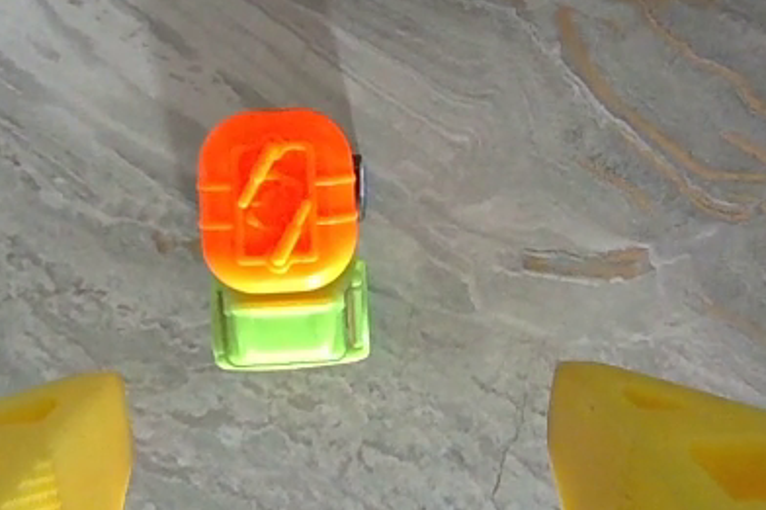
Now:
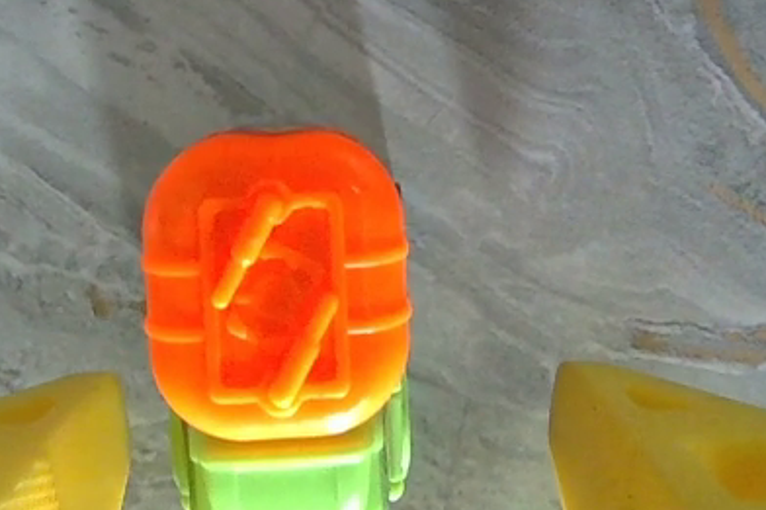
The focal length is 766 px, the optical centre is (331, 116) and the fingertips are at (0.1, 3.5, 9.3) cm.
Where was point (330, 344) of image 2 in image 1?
[307, 229]
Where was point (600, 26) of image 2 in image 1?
[497, 50]
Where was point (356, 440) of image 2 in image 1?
[326, 297]
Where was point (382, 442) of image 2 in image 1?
[343, 304]
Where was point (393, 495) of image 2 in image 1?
[356, 354]
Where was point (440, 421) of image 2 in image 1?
[394, 321]
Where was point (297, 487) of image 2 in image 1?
[290, 327]
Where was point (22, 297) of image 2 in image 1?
[108, 240]
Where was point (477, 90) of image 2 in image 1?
[415, 94]
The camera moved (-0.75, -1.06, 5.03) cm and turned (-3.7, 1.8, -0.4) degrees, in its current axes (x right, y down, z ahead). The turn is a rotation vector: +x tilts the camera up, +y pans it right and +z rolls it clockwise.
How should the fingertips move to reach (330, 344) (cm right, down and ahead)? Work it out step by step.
Match in image 1: (307, 229)
Lens distortion: small
Without the rotation = (307, 229) rotated by (3.7, -1.8, 0.4) degrees = (283, 179)
Disparity in y = 179 - 344 = -165 px
Pixels from centre = 179 - 116 = 63 px
Depth = (focal length * move down - pixels from centre * move ahead) / disparity = (766 * (-1.06) - 63 * 5.03) / (-165) = (-811.96 - 316.89) / (-165) = -1128.85 / (-165) = 6.8 cm
Right of the camera = (x - centre x) * depth / focal length = (330 - 331) * 6.8 / 766 = 0.0 cm
Down from the camera = (y - centre y) * depth / focal length = (344 - 116) * 6.8 / 766 = 2.0 cm
From the fingertips = (right, down, depth) - fingertips = (0.0, 2.0, 6.8) - (0.1, 3.5, 9.3) = (-0.1, -1.5, -2.5) cm
Between the fingers? no
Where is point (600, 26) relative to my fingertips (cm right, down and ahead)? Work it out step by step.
Match in image 1: (497, 50)
Lens distortion: small
Without the rotation = (497, 50) rotated by (3.7, -1.8, 0.4) degrees = (474, 1)
Disparity in x = 474 - 600 = -126 px
Pixels from centre = 474 - 331 = 143 px
Depth = (focal length * move right - pixels from centre * move ahead) / disparity = (766 * (-0.75) - 143 * 5.03) / (-126) = (-574.5 - 719.29) / (-126) = -1293.79 / (-126) = 10.3 cm
Right of the camera = (x - centre x) * depth / focal length = (600 - 331) * 10.3 / 766 = 3.6 cm
Down from the camera = (y - centre y) * depth / focal length = (26 - 116) * 10.3 / 766 = -1.2 cm
From the fingertips = (right, down, depth) - fingertips = (3.6, -1.2, 10.3) - (0.1, 3.5, 9.3) = (3.5, -4.7, 1.0) cm
Between the fingers? no
